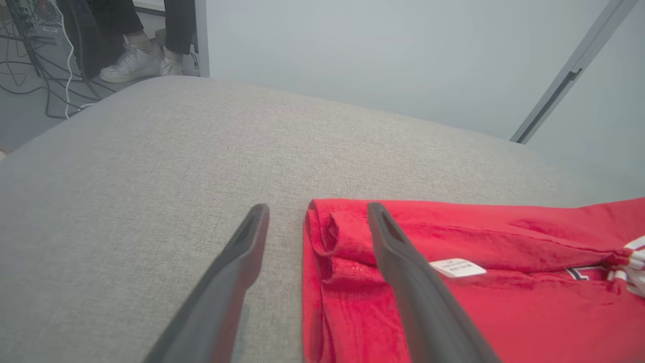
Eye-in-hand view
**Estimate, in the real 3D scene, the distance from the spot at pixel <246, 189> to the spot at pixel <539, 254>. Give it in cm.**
25.3

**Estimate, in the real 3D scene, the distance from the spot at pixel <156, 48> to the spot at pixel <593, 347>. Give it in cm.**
170.7

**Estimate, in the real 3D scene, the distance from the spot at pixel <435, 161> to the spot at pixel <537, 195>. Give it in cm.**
13.3

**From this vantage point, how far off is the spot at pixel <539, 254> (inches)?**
7.9

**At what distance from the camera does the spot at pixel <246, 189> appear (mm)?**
214

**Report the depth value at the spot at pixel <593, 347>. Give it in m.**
0.167

